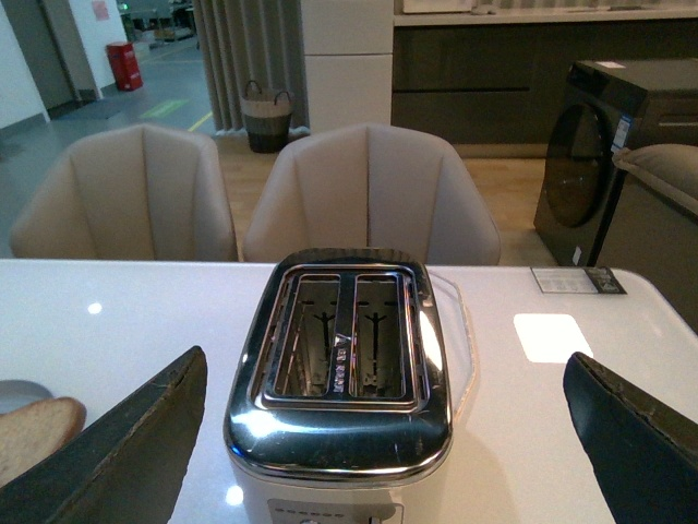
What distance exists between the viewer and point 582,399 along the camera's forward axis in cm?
9.3

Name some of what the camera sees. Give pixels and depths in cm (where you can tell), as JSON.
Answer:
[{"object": "bread", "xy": [33, 431]}, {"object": "toaster", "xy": [338, 437], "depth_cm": 26.5}, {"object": "plate", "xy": [13, 391]}]

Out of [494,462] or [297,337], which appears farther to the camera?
[494,462]

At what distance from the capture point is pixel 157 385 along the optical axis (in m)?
0.084

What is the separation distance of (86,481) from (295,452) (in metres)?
0.212

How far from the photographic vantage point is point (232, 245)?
0.895 meters

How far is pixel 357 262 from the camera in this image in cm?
41.8

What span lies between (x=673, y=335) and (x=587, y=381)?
664 millimetres

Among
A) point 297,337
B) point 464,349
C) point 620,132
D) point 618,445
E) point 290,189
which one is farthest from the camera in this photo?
point 620,132

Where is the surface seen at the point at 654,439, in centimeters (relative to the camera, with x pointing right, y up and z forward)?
(5.2, -2.9, 7.3)

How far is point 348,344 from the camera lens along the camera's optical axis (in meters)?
0.330

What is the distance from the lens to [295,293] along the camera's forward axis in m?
0.393

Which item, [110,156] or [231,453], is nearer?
[231,453]

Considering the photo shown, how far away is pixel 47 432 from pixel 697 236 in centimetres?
153.7

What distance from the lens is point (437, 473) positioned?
26.2 centimetres

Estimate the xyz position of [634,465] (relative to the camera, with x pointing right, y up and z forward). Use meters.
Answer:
(0.052, -0.036, 0.079)

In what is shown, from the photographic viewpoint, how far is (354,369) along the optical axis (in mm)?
323

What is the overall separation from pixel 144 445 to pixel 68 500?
0.62 inches
